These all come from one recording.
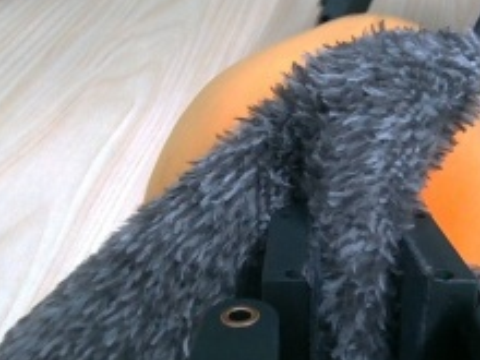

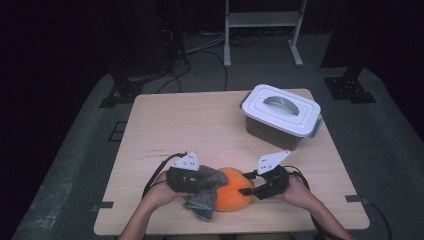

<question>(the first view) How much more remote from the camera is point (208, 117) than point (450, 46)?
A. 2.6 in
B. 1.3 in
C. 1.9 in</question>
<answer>C</answer>
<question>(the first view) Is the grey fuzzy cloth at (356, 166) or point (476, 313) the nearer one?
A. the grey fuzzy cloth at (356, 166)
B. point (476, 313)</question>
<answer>B</answer>
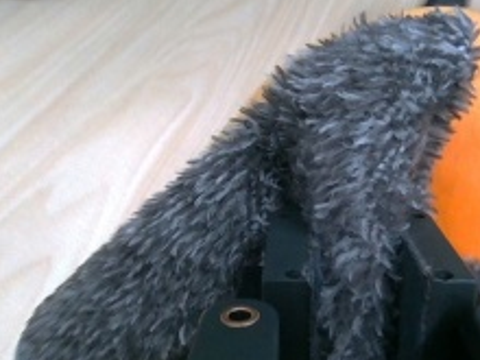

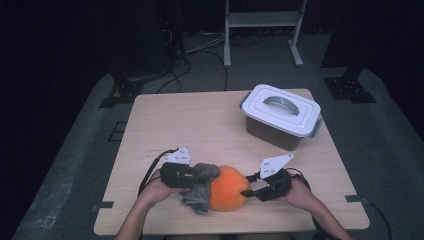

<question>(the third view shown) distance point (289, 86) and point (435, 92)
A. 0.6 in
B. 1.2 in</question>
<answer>B</answer>
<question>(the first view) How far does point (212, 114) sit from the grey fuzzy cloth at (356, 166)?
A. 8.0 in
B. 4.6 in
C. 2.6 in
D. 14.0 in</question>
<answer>C</answer>
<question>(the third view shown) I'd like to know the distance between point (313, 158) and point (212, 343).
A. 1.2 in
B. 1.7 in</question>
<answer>B</answer>
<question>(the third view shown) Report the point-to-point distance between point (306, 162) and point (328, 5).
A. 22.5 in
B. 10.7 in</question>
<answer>B</answer>
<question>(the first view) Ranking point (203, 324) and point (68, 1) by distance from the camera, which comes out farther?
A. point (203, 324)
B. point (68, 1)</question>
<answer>B</answer>
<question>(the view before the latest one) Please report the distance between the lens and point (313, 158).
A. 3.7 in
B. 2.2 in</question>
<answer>A</answer>
